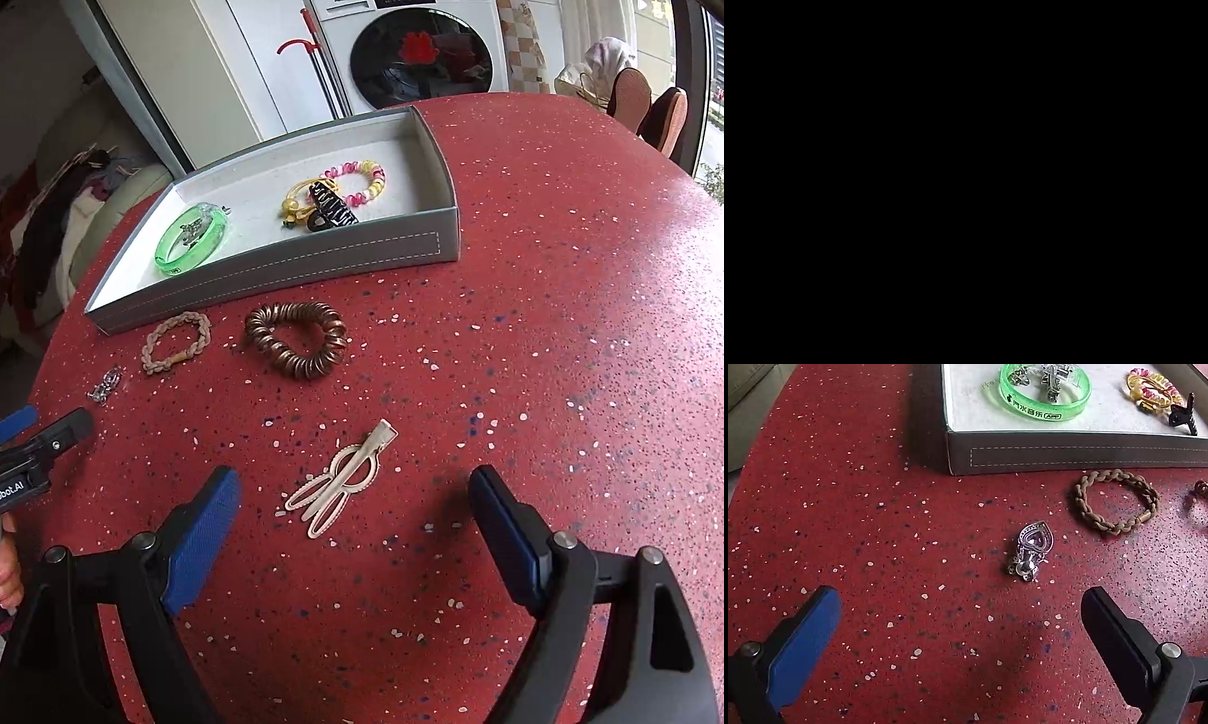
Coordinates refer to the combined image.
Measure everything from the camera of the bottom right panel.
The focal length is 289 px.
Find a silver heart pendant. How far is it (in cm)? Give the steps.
Pixel: (1028, 550)
Endpoints: (1016, 541), (1045, 557)
Span in pixels = sqrt((1045 - 1016)^2 + (557 - 541)^2) = 33 px
True span ≈ 1.7 cm
Depth = focal length * true span / span in pixels = 289 * 1.7 / 33 = 14.9 cm
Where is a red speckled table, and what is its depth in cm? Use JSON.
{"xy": [864, 513], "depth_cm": 16.6}
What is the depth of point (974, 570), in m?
0.143
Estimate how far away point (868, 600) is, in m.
0.135
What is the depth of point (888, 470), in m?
0.184
